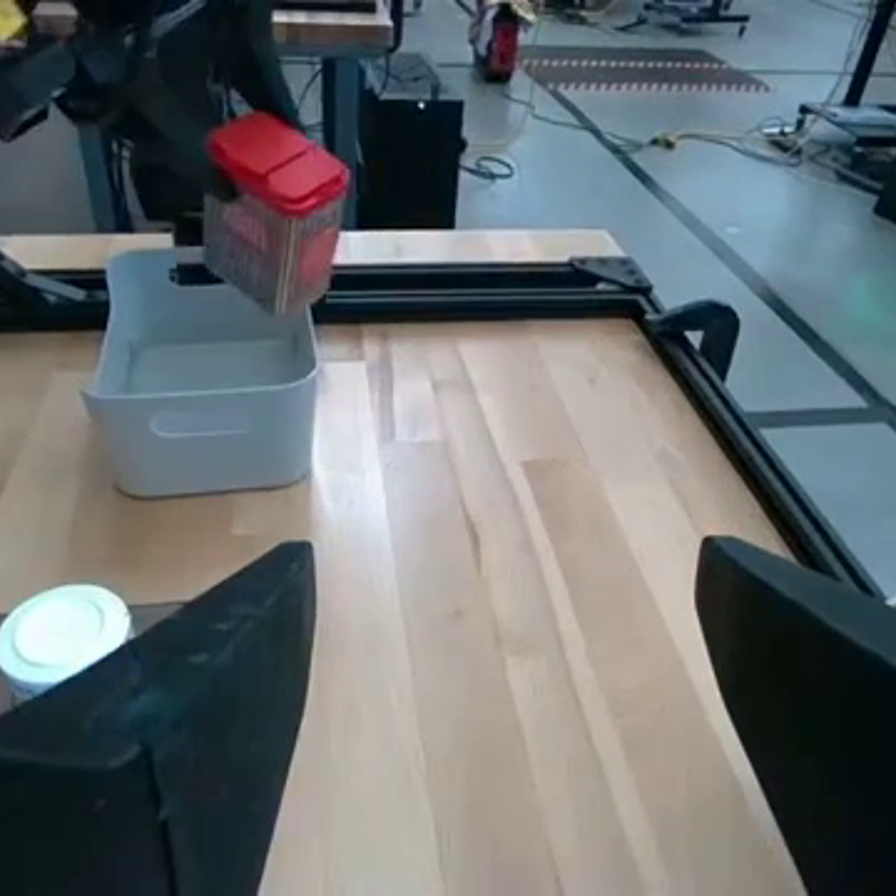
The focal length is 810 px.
Prompt: If each object's y is its pixel distance from the top edge of the image, which is farther from zero, the white-lidded jar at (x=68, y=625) or the red lid?
Response: The white-lidded jar

Prompt: Suppose the image is mirrored top-to-bottom; is the red lid then positioned lower in it than the white-lidded jar?
Response: Yes

Prompt: Packing a shelf left to right in the order shown in the photo, does the red lid go in before or after the white-lidded jar?
Response: After

Prompt: Pushing the white-lidded jar in a straight line until it touches the red lid: which way does the white-lidded jar travel in the camera's view, right or left?
Response: Right

